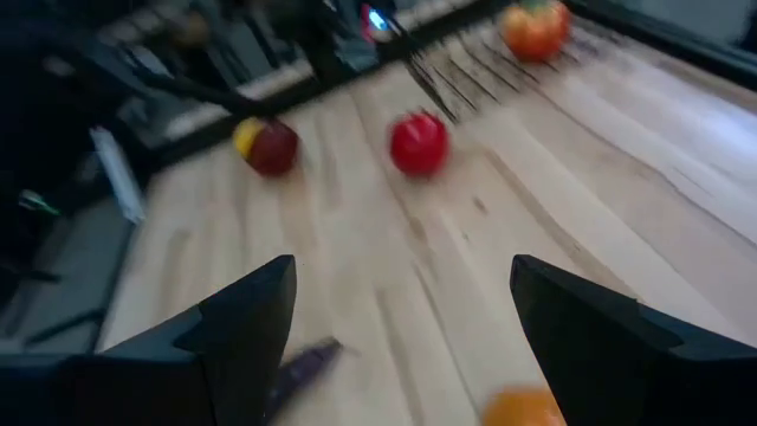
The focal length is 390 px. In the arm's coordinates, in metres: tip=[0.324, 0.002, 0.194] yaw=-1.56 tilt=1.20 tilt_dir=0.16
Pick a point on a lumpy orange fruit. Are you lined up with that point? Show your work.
Lumpy orange fruit: pixel (524, 407)
Spot straight below the gripper: below the picture
Offset right in the picture ≈ 0.018 m
Offset up in the picture ≈ 0.013 m
Picture right, in the arm's axes = (cos(yaw), sin(yaw)) = (cos(-1.56), sin(-1.56)) = (0.011, -1.000)
Picture up, in the arm's axes = (-sin(yaw), cos(yaw)) = (1.000, 0.011)
Move = offset right × picture right + offset up × picture up = 0.018 × (0.011, -1.000) + 0.013 × (1.000, 0.011) = (0.013, -0.018) m
New position = tip + move = (0.324, 0.002) + (0.013, -0.018) = (0.337, -0.016) m
Length of the move = √(0.013² + (-0.018)²) = 0.022 m
Lined up (within 0.02 m)? 0.022 ≥ 0.02, so no
